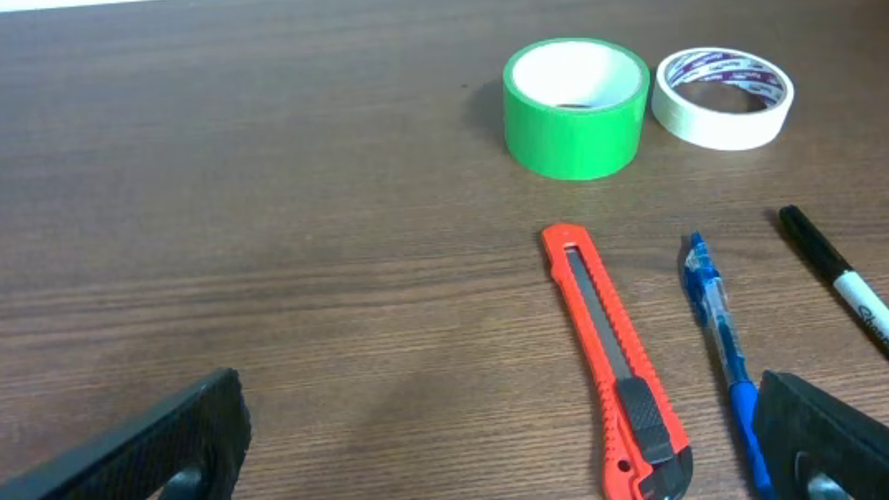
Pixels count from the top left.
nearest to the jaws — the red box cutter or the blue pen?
the red box cutter
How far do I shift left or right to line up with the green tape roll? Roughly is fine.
right 5 centimeters
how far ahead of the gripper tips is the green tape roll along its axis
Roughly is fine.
~30 centimeters
